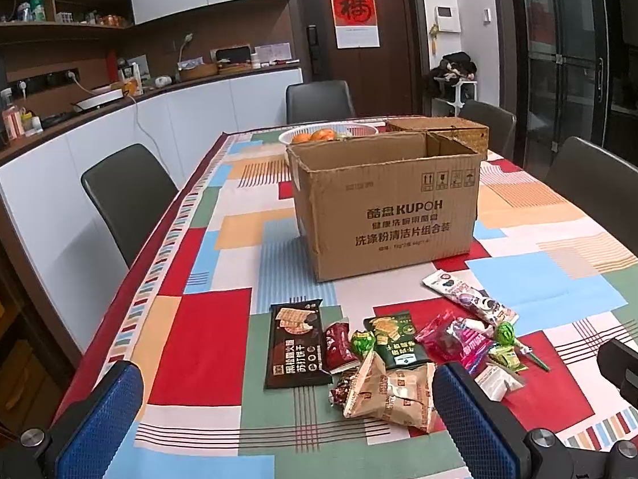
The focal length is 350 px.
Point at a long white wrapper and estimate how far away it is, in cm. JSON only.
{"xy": [470, 297], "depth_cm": 38.1}
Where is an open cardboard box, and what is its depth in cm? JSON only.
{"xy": [386, 210], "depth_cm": 41.1}
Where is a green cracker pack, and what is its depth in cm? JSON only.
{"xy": [395, 340], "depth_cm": 34.6}
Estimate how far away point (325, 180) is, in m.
0.38
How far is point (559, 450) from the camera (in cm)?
5.5
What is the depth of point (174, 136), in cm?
214.8
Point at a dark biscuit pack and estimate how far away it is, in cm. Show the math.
Location: (296, 345)
Opposite edges: (268, 347), (326, 341)
Size in pixels = √((326 − 268)² + (347 − 341)²) = 58 px
Real size ≈ 6.0 cm
Depth = focal length × real size / size in pixels = 350 × 6.0 / 58 = 36.2 cm
